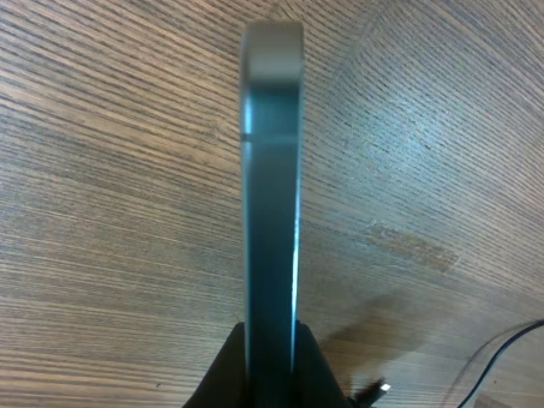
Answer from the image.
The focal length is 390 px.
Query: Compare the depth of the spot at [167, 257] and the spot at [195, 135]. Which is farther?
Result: The spot at [167, 257].
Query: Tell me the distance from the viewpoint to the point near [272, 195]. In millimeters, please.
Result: 57 mm.
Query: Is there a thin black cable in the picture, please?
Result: Yes, a thin black cable is visible at the lower right.
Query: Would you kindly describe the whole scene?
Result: A slim, dark, glossy object with a rounded top stands upright in the middle of the view, with black angular shapes at its base. Behind it is a brown surface with a streaky wood grain. A thin black cord and a small dark piece with a shiny tip appear toward the lower right.
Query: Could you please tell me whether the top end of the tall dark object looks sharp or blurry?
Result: Somewhat blurry
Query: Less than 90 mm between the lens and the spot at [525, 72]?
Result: No.
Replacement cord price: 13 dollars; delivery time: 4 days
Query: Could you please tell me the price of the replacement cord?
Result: 13 dollars
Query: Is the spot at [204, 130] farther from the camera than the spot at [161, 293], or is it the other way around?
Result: The spot at [161, 293].
